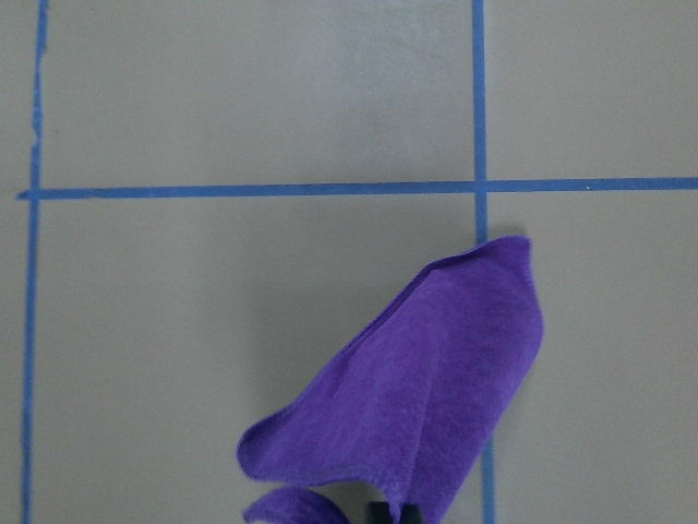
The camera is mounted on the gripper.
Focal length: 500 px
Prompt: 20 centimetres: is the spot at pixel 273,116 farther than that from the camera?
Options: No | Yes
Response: Yes

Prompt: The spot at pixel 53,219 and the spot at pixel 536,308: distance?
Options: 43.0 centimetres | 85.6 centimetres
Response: 43.0 centimetres

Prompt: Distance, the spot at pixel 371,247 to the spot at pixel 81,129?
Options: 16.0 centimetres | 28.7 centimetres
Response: 28.7 centimetres

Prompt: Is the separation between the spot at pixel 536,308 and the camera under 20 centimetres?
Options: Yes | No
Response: No

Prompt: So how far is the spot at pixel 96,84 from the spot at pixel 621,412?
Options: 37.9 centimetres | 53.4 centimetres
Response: 53.4 centimetres

